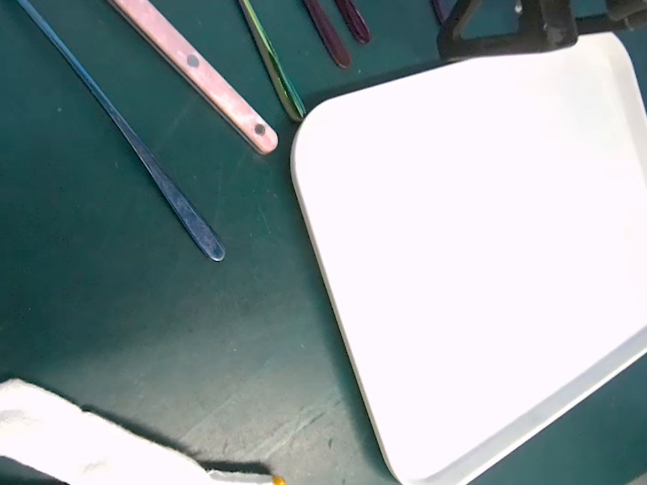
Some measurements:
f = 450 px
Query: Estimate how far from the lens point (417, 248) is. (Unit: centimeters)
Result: 29.0
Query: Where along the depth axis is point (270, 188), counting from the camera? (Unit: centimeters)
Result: 24.4
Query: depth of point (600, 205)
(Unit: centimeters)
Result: 38.5
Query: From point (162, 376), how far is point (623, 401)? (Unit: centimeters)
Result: 35.0
